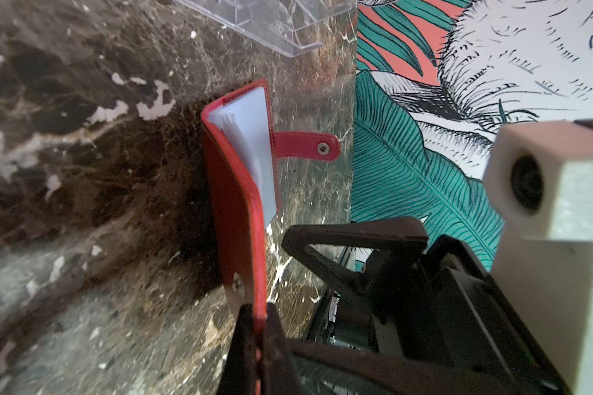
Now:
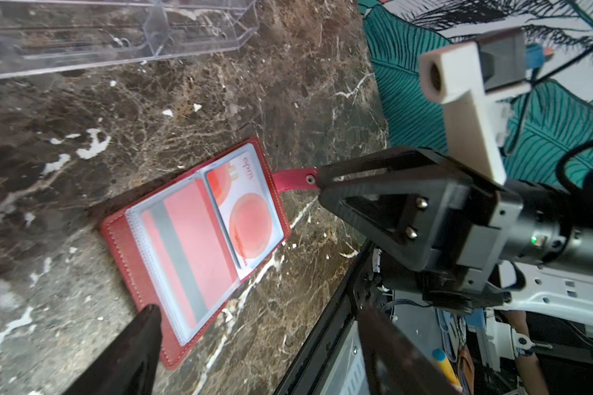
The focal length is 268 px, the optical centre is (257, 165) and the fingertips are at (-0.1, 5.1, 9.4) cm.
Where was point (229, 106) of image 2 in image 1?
[274, 114]
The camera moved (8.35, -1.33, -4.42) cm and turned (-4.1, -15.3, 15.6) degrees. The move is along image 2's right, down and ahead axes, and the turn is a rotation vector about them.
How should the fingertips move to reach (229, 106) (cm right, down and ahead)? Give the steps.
Match in image 1: (274, 114)
Lens distortion: small
Without the rotation = (274, 114) rotated by (4.1, 15.3, -15.6) degrees = (330, 78)
Disparity in x = 330 − 229 = 101 px
Pixels from centre = 330 − 257 = 73 px
Depth = (focal length × move right − pixels from centre × move ahead) / disparity = (268 × 8.35 − 73 × (-4.42)) / 101 = (2237.8 − (-322.66)) / 101 = 2560.46 / 101 = 25.4 cm
Right of the camera ≈ -2.6 cm
Down from the camera ≈ -5.2 cm
Offset = (right, down, depth) − fingertips = (-2.6, -5.2, 25.4) − (-0.1, 5.1, 9.4) = (-2.5, -10.3, 16.0) cm
Between the fingers? no
